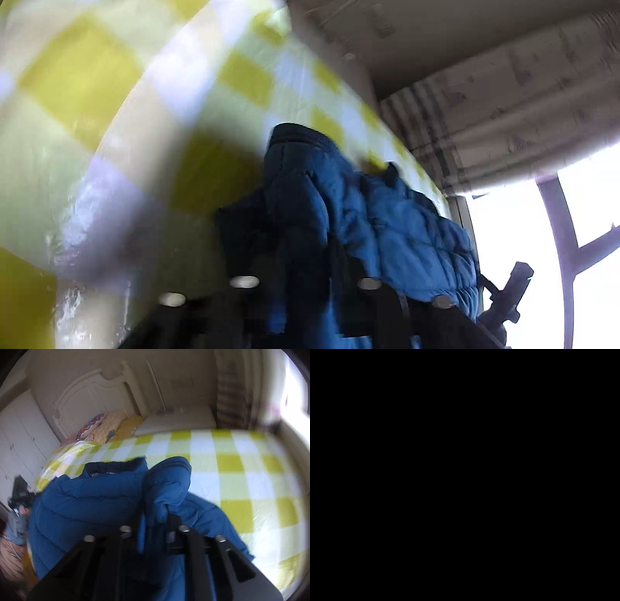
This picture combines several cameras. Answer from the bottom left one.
Q1. Determine whether the white headboard @ (93, 394) or the yellow-and-white checked sheet @ (232, 475) is closer to the camera.
A1. the yellow-and-white checked sheet

Q2. Distance, the yellow-and-white checked sheet @ (232, 475) to the point at (199, 539) (millimeters)?
A2. 165 mm

Q3. The point at (191, 485) is how far from the camera (millimeters)?
A3. 199 mm

Q4. What's the camera depth reading for the blue puffer jacket @ (87, 500) (millimeters)?
A4. 183 mm

